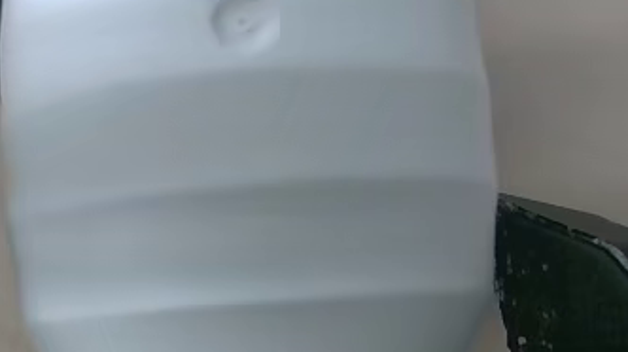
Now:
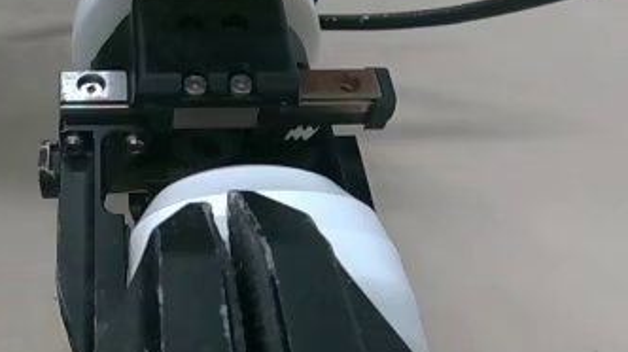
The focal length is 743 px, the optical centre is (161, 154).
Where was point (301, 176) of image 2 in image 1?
out of view
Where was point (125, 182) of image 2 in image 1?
out of view
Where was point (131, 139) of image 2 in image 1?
out of view
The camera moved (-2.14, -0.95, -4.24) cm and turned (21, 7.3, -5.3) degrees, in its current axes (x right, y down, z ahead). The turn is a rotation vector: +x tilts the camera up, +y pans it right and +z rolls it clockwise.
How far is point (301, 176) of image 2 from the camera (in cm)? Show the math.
In image 1: out of view, so can't triangulate
Depth by eye ≈ 12.0 cm
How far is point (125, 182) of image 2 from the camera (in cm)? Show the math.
In image 1: out of view, so can't triangulate
Depth by eye ≈ 17.6 cm
